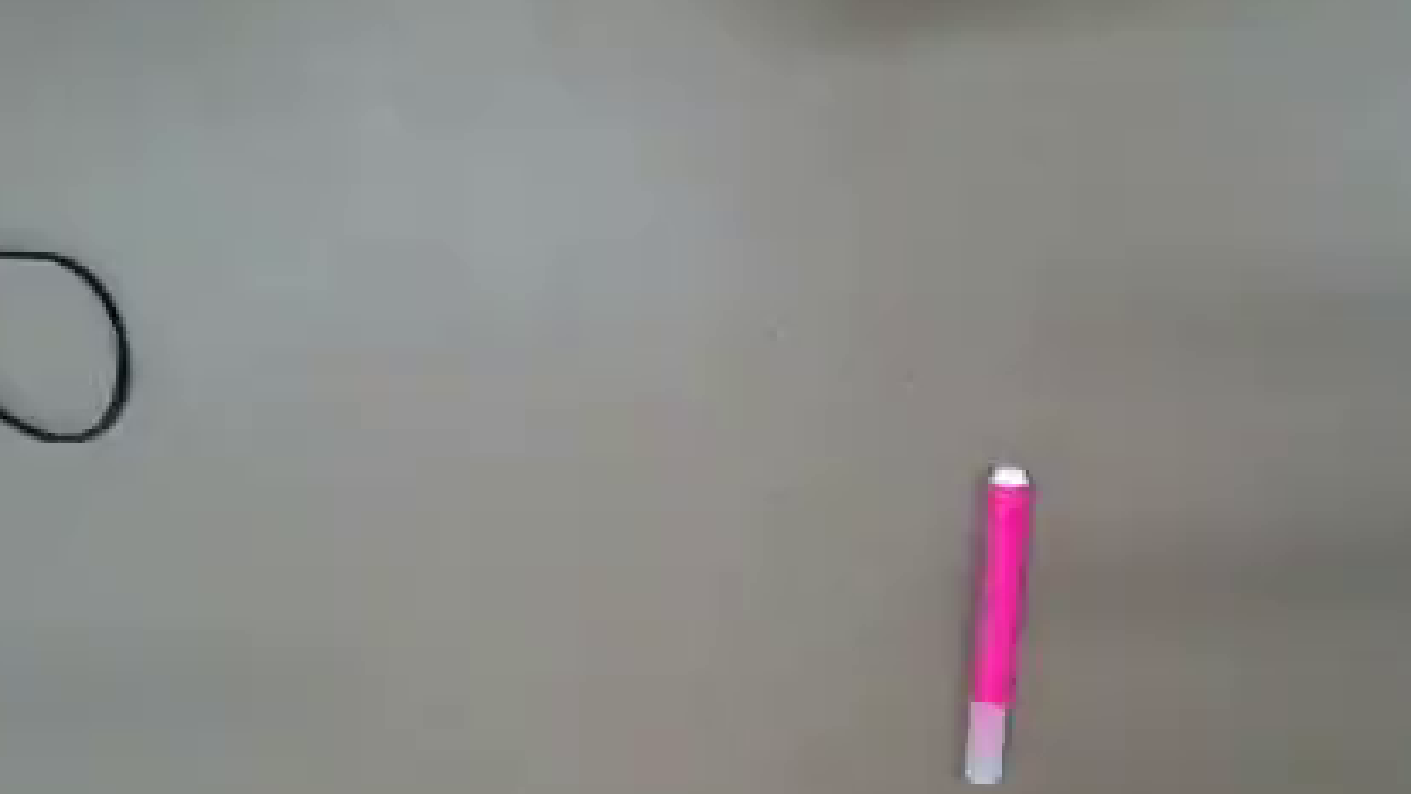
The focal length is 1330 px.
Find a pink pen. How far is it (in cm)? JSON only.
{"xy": [993, 693], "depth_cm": 54.4}
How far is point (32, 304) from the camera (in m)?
0.531
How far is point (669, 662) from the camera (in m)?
0.556
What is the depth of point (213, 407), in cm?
53.8
